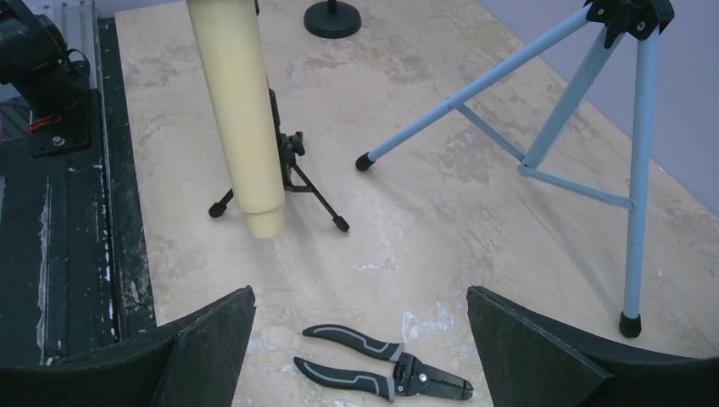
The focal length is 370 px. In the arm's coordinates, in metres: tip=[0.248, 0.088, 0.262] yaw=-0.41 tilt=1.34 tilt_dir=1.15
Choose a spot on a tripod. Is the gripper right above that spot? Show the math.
Tripod: at (640, 17)
Spot straight below the gripper: (349, 394)
Offset right in the picture ≈ 0.220 m
Offset up in the picture ≈ 0.227 m
Picture right, in the arm's axes = (cos(yaw), sin(yaw)) = (cos(-0.41), sin(-0.41)) = (0.917, -0.399)
Picture up, in the arm's axes = (-sin(yaw), cos(yaw)) = (0.399, 0.917)
Move = offset right · picture right + offset up · picture up = 0.220 · (0.917, -0.399) + 0.227 · (0.399, 0.917) = (0.292, 0.120) m
Goal = tip + move = (0.248, 0.088) + (0.292, 0.120) = (0.540, 0.208) m
Distance to move = √(0.292² + 0.120²) = 0.316 m
Lined up (within 0.02 m)? 0.316 ≥ 0.02, so no
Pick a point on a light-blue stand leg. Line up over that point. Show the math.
Light-blue stand leg: at (648, 48)
Spot straight below the gripper: (349, 394)
Offset right in the picture ≈ 0.231 m
Offset up in the picture ≈ 0.213 m
Picture right, in the arm's axes = (cos(yaw), sin(yaw)) = (cos(-0.41), sin(-0.41)) = (0.917, -0.399)
Picture up, in the arm's axes = (-sin(yaw), cos(yaw)) = (0.399, 0.917)
Move = offset right · picture right + offset up · picture up = 0.231 · (0.917, -0.399) + 0.213 · (0.399, 0.917) = (0.297, 0.103) m
Goal = tip + move = (0.248, 0.088) + (0.297, 0.103) = (0.545, 0.191) m
Distance to move = √(0.297² + 0.103²) = 0.314 m
Lined up already (within 0.02 m)? 0.314 ≥ 0.02, so no
